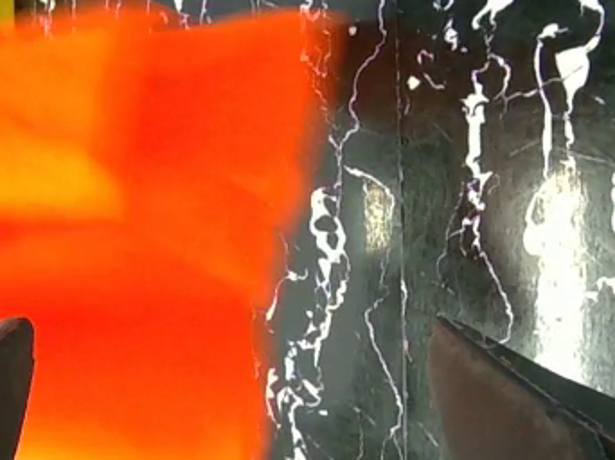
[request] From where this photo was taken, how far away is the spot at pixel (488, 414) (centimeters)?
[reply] ~11.9cm
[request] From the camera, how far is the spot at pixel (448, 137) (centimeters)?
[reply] ~36.1cm
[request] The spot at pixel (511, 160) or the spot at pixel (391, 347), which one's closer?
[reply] the spot at pixel (511, 160)
